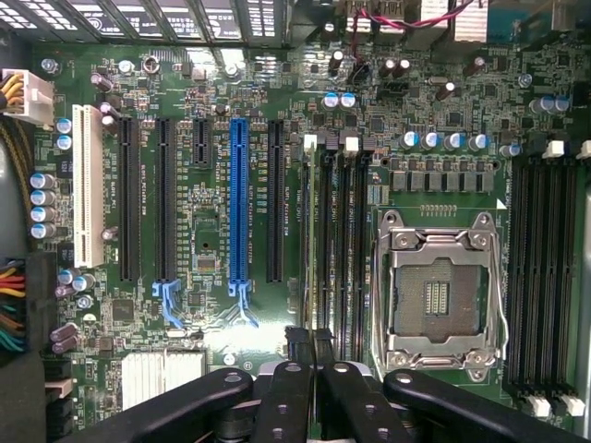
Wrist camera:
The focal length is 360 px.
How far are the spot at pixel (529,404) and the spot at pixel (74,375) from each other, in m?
0.26
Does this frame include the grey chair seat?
No.
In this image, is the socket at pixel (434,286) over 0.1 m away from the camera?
Yes.
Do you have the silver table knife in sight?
No.
